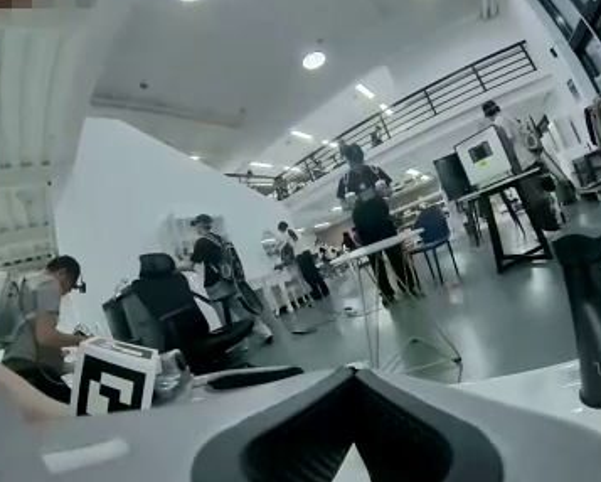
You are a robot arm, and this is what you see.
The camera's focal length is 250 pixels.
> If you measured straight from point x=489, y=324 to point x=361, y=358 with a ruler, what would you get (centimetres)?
About 81.3 centimetres
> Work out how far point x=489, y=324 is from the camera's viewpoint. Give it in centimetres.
About 111.7 centimetres
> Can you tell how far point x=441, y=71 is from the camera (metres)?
About 4.507 metres
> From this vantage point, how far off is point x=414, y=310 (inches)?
About 73.2 inches
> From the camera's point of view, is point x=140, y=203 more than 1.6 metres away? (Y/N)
Y
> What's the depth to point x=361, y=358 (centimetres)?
About 150.8 centimetres
